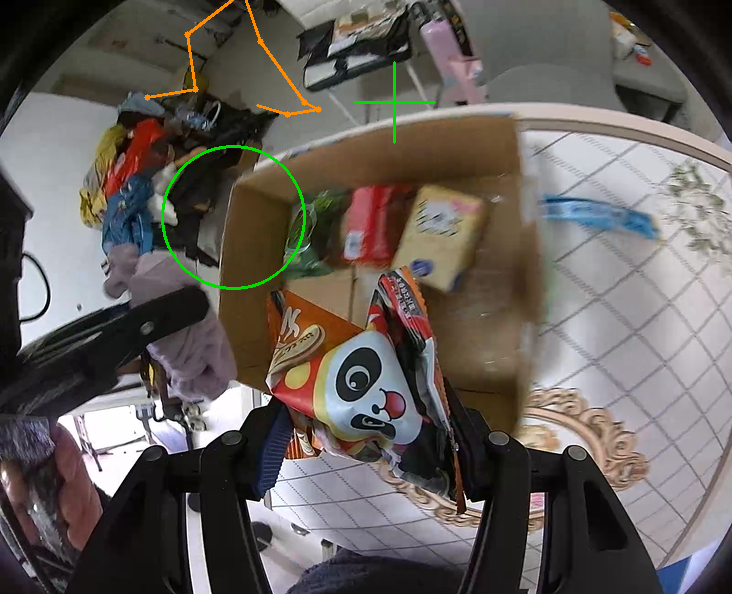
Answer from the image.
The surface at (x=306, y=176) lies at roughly 12.1 in from the camera.
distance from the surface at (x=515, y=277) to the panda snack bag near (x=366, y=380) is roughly 9.1 in
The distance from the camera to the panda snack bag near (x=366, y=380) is 3.5 in.
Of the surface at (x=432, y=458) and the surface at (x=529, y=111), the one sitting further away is the surface at (x=529, y=111).
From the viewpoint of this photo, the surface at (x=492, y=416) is 8.2 in away.
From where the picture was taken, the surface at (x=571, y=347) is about 9.1 in away.
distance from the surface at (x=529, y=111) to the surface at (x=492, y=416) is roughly 13.7 in
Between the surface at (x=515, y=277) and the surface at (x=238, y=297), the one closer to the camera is the surface at (x=515, y=277).
